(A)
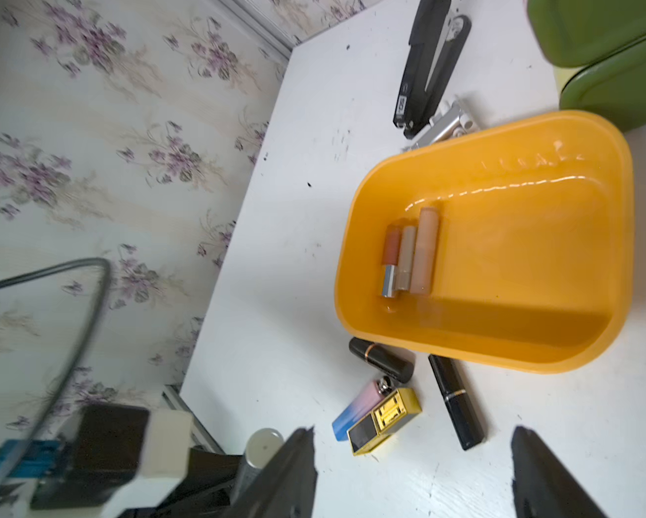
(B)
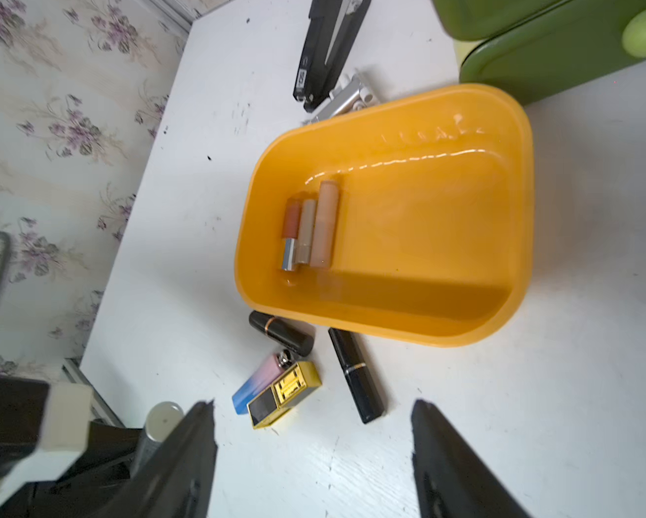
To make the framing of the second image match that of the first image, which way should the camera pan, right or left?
Left.
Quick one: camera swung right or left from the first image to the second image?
Right.
